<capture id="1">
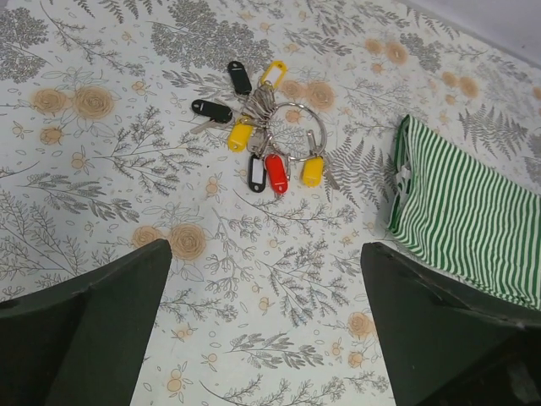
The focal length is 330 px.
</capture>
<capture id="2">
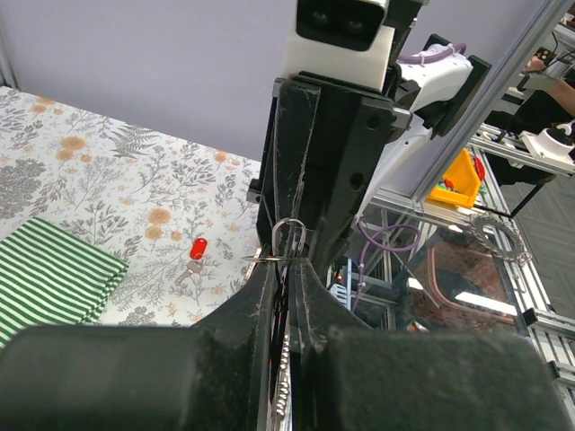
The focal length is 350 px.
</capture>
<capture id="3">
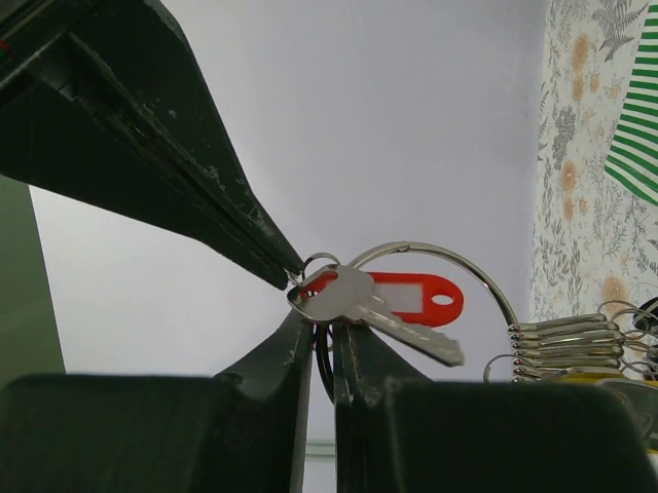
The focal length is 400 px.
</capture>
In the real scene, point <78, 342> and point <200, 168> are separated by 90.9 centimeters, point to point.
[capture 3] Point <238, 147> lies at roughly 69.1 centimeters from the camera.
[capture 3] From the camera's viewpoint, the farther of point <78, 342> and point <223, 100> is point <78, 342>.
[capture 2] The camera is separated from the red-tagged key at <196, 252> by 61.1 centimeters.
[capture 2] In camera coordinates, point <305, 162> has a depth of 20.0 centimeters.
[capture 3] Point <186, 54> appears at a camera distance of 9.3 centimeters.
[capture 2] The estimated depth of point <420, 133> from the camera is 52.5 centimeters.
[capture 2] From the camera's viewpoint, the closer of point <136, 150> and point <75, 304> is point <75, 304>.
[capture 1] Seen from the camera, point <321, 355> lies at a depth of 36.5 centimeters.
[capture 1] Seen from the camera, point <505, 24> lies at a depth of 59.3 centimeters.
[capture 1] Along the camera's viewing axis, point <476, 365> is 6.9 centimeters out.
